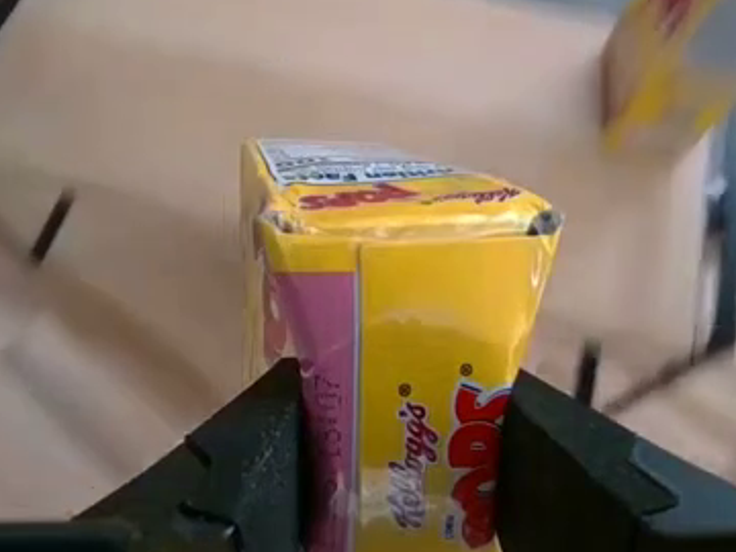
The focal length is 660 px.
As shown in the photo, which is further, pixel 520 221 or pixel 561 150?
pixel 561 150

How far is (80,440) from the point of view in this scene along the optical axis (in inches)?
16.78

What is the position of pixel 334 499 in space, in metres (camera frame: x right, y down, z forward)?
(-0.005, 0.031, 0.092)

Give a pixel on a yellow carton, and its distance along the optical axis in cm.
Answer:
(401, 401), 8.9 cm

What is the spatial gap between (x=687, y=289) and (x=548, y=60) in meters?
0.149

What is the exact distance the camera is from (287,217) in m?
0.090

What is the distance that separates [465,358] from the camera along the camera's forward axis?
3.51 inches

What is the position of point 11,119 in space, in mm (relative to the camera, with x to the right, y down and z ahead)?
(-194, -85, 349)

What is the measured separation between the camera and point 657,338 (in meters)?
0.314

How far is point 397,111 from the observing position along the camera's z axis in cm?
36.2

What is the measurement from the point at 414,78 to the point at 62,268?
28.9 cm

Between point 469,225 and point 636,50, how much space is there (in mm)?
294

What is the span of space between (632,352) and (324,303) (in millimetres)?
262

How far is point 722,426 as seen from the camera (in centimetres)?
45.2

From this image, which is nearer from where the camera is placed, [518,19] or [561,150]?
[561,150]

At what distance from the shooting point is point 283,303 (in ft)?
0.291

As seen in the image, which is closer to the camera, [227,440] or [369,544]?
[227,440]

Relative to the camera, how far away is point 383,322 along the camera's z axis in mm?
87
